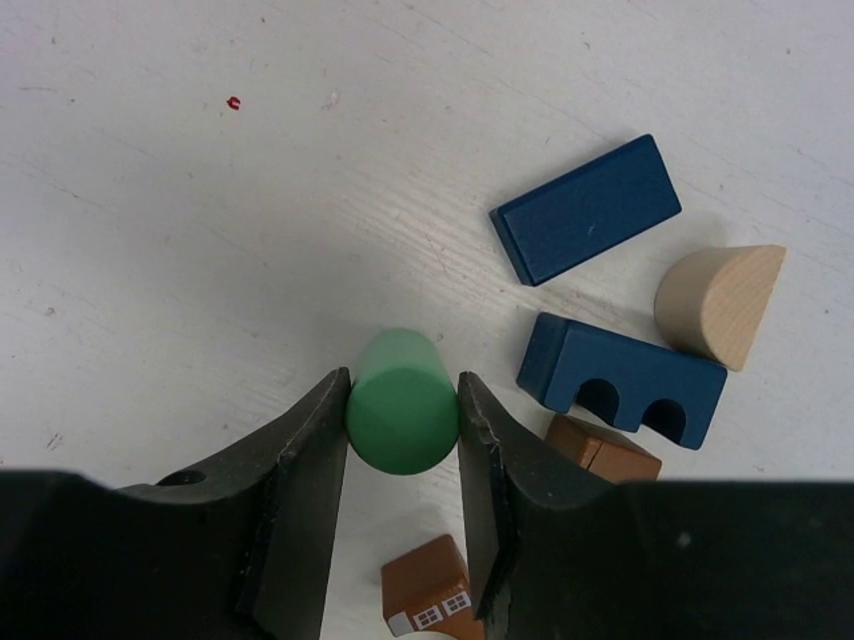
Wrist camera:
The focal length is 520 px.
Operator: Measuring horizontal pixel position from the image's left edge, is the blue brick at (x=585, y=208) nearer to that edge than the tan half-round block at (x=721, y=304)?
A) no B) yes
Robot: B)
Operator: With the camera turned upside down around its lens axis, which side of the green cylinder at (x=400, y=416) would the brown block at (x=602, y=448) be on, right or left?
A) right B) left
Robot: B)
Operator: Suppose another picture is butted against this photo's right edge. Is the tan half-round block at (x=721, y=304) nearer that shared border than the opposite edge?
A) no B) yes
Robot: B)
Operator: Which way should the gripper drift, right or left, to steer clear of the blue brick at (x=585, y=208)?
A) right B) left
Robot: B)
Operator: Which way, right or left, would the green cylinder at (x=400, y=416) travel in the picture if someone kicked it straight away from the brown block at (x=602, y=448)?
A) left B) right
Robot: A)
